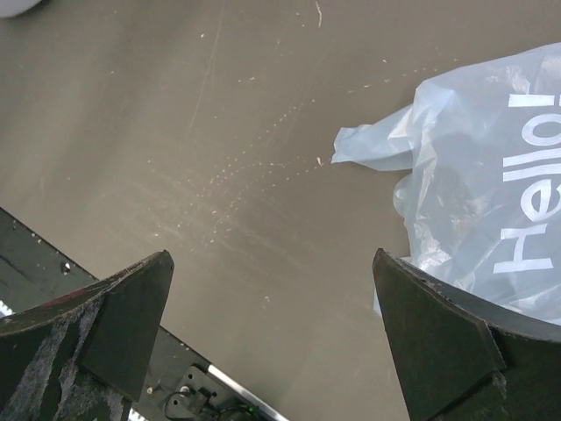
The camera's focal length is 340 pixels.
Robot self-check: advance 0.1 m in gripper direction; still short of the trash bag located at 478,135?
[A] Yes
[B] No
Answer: A
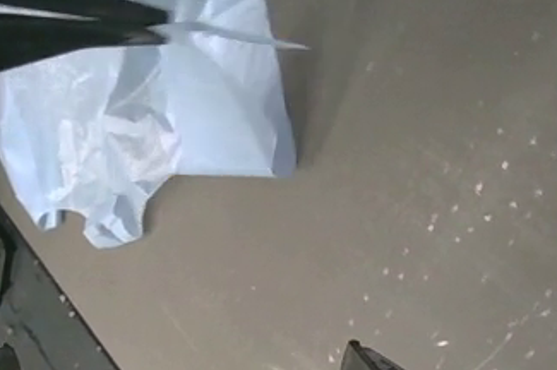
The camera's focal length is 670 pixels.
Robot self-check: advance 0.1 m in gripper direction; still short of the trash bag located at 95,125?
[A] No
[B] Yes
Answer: B
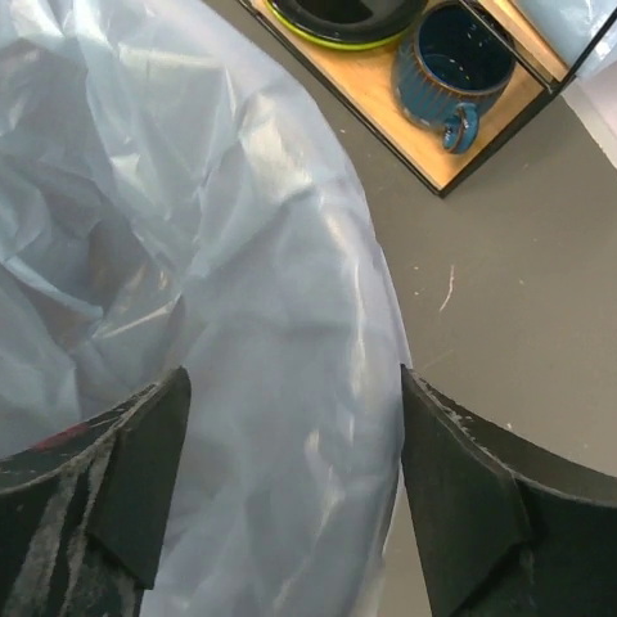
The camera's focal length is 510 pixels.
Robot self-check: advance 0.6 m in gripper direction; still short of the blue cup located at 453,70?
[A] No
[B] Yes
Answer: A
